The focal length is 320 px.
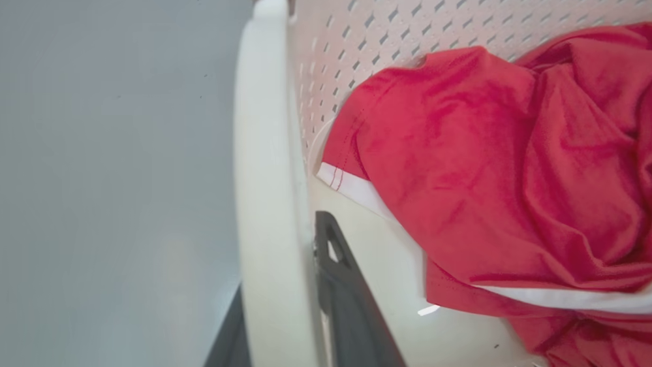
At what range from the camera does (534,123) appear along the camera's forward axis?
0.208 meters

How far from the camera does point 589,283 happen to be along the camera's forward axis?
7.02 inches

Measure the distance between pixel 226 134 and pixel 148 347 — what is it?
10.59 inches

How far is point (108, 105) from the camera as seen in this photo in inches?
15.67

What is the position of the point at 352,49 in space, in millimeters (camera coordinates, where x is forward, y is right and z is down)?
(176, 14, -71)

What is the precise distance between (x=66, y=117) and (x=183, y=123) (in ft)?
0.474

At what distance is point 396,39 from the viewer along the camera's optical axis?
18.7 centimetres

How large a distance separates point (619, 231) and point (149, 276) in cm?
42.2

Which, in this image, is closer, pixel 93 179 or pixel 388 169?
pixel 388 169

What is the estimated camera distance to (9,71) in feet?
1.251

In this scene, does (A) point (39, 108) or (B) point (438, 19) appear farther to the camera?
(A) point (39, 108)

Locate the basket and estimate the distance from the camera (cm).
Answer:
(414,26), 18.4 cm

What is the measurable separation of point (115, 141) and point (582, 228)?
0.470 meters

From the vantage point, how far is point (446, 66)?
0.684ft

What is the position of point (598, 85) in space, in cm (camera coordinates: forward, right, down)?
(19.9, 16.5, -6.0)

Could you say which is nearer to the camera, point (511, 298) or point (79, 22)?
point (511, 298)

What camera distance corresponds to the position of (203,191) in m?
0.397

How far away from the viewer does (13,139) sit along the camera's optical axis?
0.366 m
